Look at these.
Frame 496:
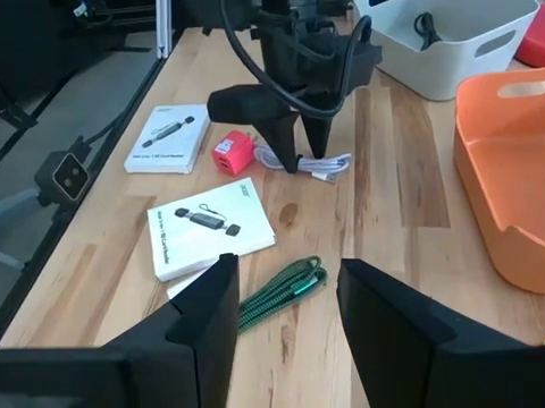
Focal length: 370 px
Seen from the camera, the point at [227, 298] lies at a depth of 3.2 in.
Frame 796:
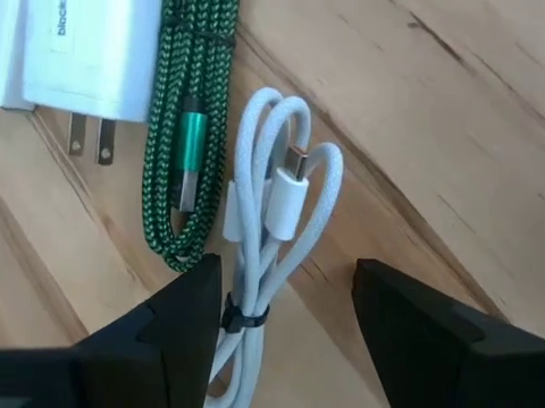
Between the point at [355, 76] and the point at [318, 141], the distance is 0.8 in.
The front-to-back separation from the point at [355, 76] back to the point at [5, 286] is 2.3 in.
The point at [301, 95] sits 4.2 in from the camera.
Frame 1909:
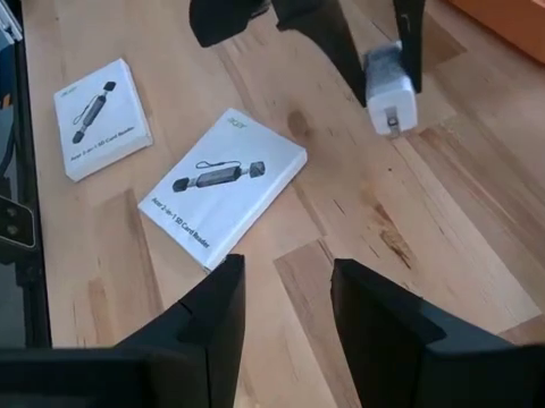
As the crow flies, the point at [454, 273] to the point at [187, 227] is 7.3 in.
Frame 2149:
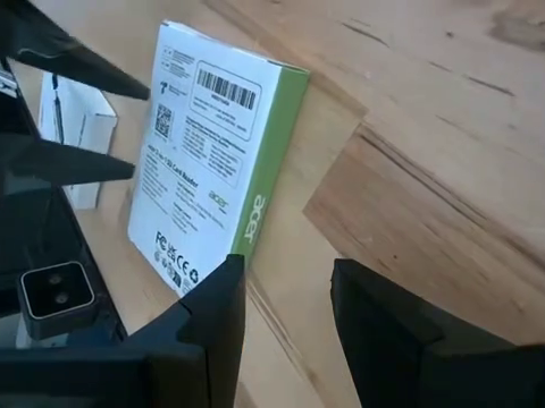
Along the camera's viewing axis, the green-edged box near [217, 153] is 5.9 in out.
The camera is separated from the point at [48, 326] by 9.9 in.
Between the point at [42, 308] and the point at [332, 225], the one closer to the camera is the point at [332, 225].
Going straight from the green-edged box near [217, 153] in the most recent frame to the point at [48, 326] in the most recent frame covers 7.9 in.
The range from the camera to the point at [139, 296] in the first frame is 13.4 in.
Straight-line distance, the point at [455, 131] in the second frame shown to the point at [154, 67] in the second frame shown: 3.4 in.
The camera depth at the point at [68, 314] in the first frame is 13.3 in.
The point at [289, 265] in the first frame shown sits 13.0 in from the camera.
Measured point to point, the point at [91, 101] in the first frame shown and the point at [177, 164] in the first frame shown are 82.5 in apart.
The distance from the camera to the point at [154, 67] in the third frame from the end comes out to 4.3 in.
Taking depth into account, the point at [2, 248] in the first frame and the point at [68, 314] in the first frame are 58.6 in apart.
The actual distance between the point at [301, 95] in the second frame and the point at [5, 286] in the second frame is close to 6.1 in.
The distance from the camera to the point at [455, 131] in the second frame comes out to 3.7 in.
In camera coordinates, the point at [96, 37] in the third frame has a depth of 17.3 in.
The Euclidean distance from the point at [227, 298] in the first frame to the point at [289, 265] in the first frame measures 10.0 in.
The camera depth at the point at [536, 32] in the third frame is 10.6 in.
